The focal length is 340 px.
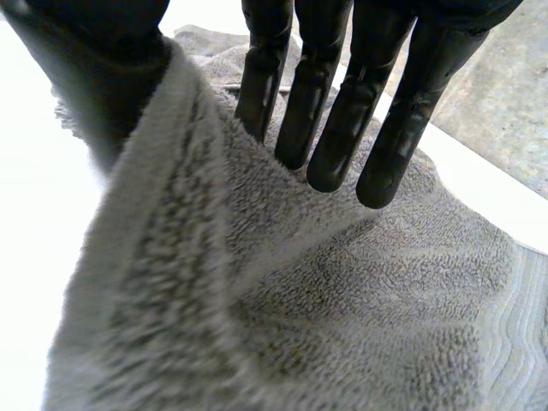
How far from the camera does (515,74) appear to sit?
537 mm

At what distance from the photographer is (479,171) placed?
50.8cm

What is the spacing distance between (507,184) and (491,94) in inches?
6.47

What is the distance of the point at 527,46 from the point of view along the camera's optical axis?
1.711ft

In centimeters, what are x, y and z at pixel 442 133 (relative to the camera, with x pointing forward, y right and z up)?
(59.3, 30.3, 12.3)

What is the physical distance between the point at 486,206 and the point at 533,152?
0.198 meters

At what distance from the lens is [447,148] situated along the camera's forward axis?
535mm

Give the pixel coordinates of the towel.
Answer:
(256, 325)

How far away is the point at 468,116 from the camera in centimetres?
59.4

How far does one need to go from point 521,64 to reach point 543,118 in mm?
92

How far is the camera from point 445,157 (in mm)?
502

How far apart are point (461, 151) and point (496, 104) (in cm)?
11.0

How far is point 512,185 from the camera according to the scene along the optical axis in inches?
20.35

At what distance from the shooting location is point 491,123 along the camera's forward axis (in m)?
0.572

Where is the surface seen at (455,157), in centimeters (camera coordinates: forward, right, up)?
(51.7, 28.4, 6.9)
